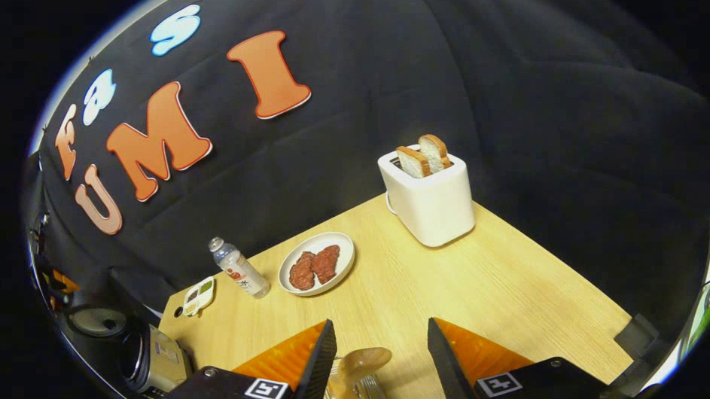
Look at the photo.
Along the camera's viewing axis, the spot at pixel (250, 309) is 50.7cm out.
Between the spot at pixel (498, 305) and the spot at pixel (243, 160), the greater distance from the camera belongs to the spot at pixel (243, 160).
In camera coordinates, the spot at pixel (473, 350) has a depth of 8.2cm.
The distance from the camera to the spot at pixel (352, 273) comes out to 48.8cm.
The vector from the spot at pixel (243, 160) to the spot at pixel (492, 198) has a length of 85.8cm.
